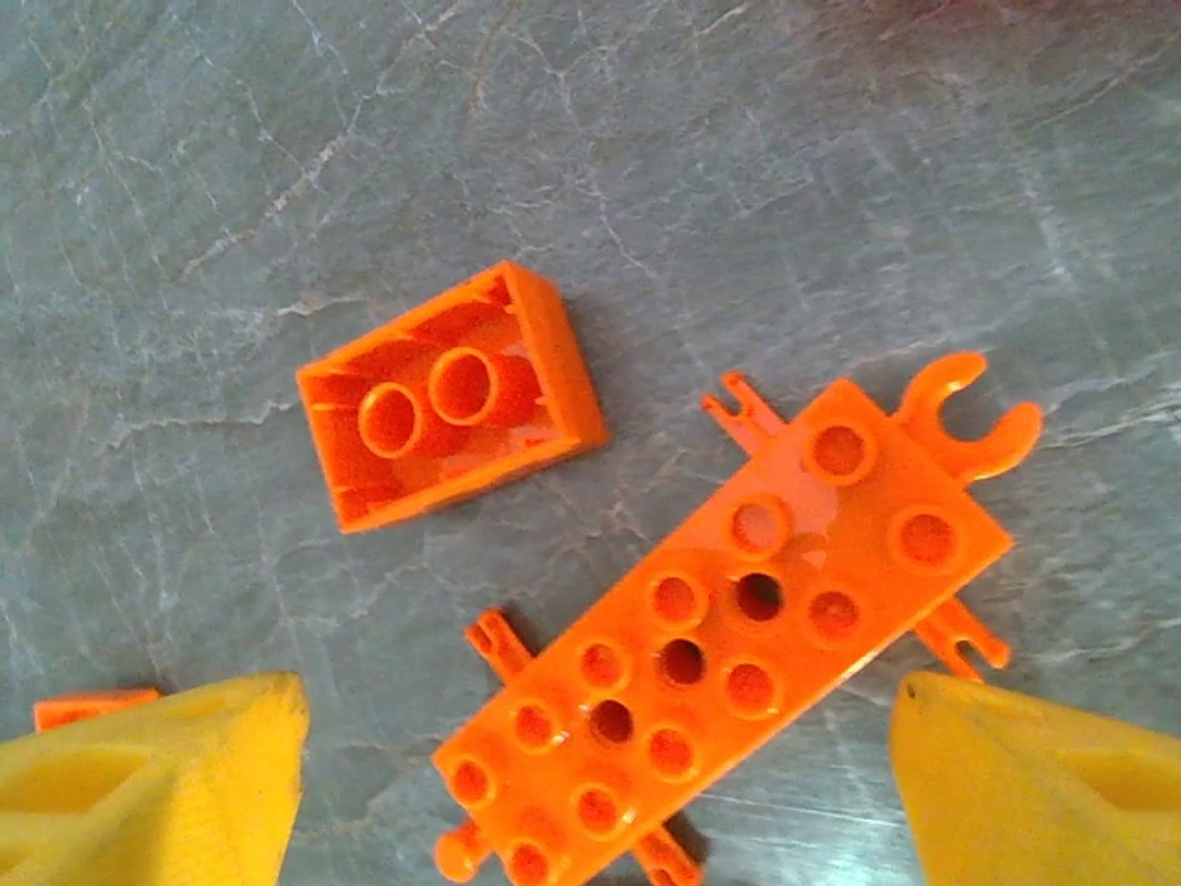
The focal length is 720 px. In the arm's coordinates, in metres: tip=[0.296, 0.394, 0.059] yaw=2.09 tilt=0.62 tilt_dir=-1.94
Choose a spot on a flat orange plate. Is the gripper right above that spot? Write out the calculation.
Flat orange plate: at (729, 674)
Spot straight below the gripper: (655, 664)
Gap right in the image ≈ 0.012 m
Gap up in the image ≈ 0.001 m
Image right, in the arm's axes = (cos(yaw), sin(yaw)) = (cos(2.09), sin(2.09)) = (-0.496, 0.868)
Image up, in the arm's axes = (-sin(yaw), cos(yaw)) = (-0.868, -0.496)
Move = gap right × image right + gap up × image up = 0.012 × (-0.496, 0.868) + 0.001 × (-0.868, -0.496) = (-0.007, 0.010) m
New position = tip + move = (0.296, 0.394) + (-0.007, 0.010) = (0.289, 0.404) m
Length of the move = √((-0.007)² + 0.010²) = 0.012 m
Lined up (within 0.02 m)? 0.012 < 0.02, so yes
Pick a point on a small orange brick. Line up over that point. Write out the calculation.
Small orange brick: at (453, 416)
Spot straight below the gripper: (655, 664)
Gap right in the image ≈ -0.034 m
Gap up in the image ≈ 0.039 m
Image right, in the arm's axes = (cos(yaw), sin(yaw)) = (cos(2.09), sin(2.09)) = (-0.496, 0.868)
Image up, in the arm's axes = (-sin(yaw), cos(yaw)) = (-0.868, -0.496)
Move = gap right × image right + gap up × image up = -0.034 × (-0.496, 0.868) + 0.039 × (-0.868, -0.496) = (-0.017, -0.049) m
New position = tip + move = (0.296, 0.394) + (-0.017, -0.049) = (0.279, 0.345) m
Length of the move = √((-0.017)² + (-0.049)²) = 0.052 m
Already lined up (within 0.02 m)? 0.052 ≥ 0.02, so no
